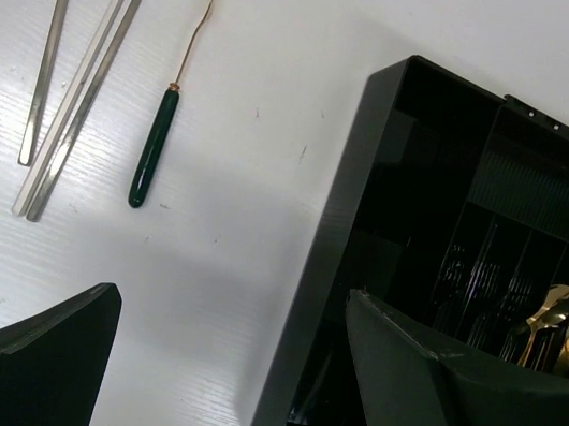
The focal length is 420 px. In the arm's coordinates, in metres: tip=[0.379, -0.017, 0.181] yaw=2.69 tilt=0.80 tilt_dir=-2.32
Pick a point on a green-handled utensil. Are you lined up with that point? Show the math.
Green-handled utensil: at (152, 150)
Going straight down, the gripper lands at: (175, 243)
Gap right in the picture ≈ -0.015 m
Gap up in the picture ≈ 0.066 m
Picture right, in the arm's axes = (cos(yaw), sin(yaw)) = (cos(2.69), sin(2.69)) = (-0.900, 0.436)
Picture up, in the arm's axes = (-sin(yaw), cos(yaw)) = (-0.436, -0.900)
Move = gap right * picture right + gap up * picture up = -0.015 * (-0.900, 0.436) + 0.066 * (-0.436, -0.900) = (-0.015, -0.066) m
Goal = tip + move = (0.379, -0.017) + (-0.015, -0.066) = (0.364, -0.083) m
Distance to move = sqrt((-0.015)^2 + (-0.066)^2) = 0.068 m
Lined up (within 0.02 m)? 0.068 >= 0.02, so no
